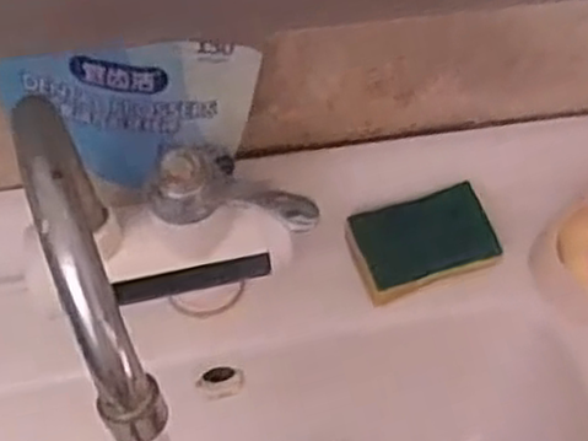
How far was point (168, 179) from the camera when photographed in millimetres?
483

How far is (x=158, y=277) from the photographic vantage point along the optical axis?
54.2cm

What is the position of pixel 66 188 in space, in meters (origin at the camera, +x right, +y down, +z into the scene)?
(-0.082, -0.012, 0.336)

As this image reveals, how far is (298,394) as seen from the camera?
2.138 feet

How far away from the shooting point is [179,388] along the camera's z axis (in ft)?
2.089

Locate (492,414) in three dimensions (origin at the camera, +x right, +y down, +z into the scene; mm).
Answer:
(145, 139, 632)

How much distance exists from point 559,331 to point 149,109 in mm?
317

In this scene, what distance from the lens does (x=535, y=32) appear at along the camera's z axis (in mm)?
559

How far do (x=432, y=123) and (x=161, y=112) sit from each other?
0.206 metres

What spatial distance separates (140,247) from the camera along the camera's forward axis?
0.534 m

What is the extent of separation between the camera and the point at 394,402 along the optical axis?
64.8cm

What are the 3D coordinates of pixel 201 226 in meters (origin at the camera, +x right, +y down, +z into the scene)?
(-0.053, 0.003, 0.543)

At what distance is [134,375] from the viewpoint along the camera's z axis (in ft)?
1.149

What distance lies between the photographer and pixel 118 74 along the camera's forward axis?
19.27 inches
